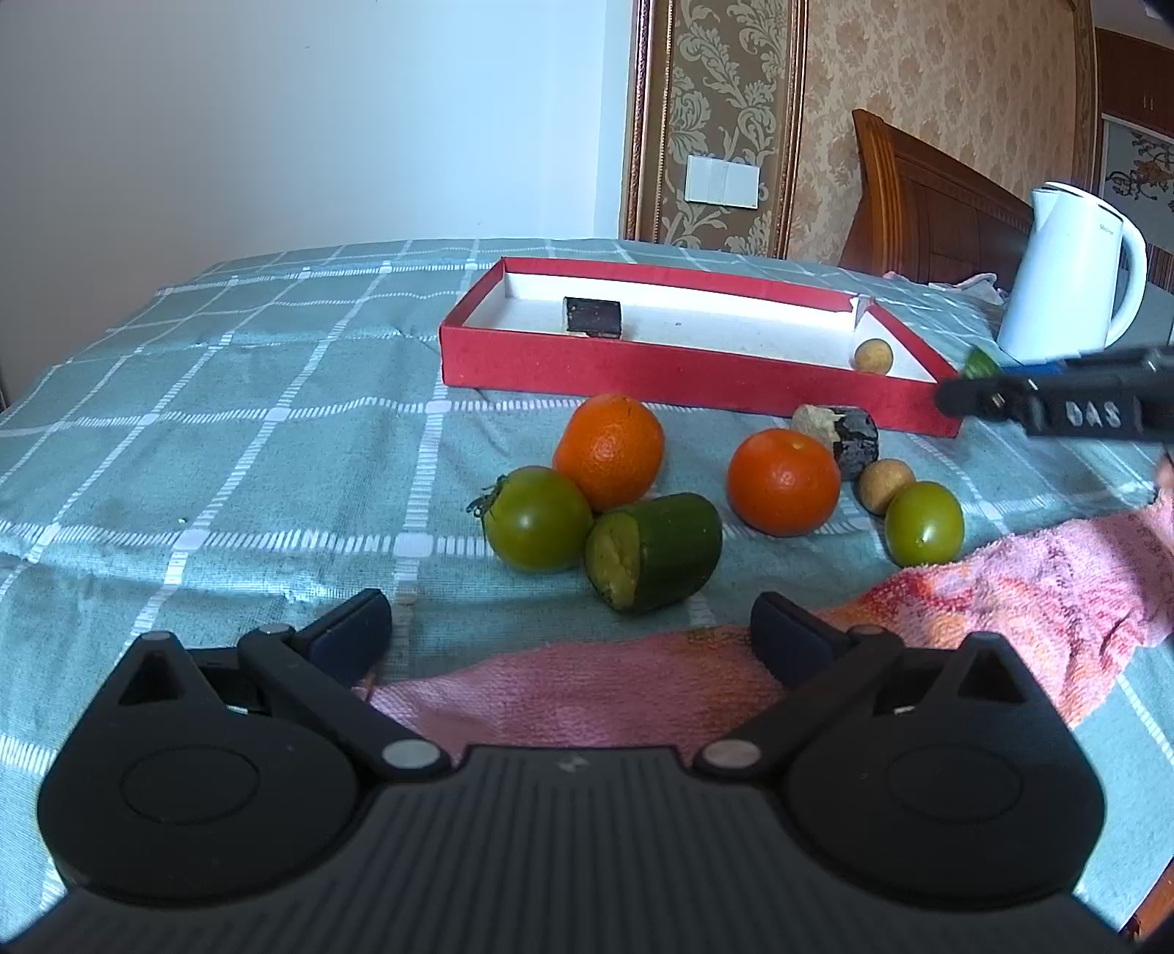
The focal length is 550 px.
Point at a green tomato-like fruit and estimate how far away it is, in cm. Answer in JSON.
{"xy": [537, 519], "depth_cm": 15.8}
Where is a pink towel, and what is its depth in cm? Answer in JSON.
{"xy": [954, 610], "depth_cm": 13.5}
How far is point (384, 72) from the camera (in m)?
0.665
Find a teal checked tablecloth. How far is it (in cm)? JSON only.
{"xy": [220, 412], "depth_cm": 25.0}
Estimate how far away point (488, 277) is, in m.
0.367
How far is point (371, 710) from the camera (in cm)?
7.0
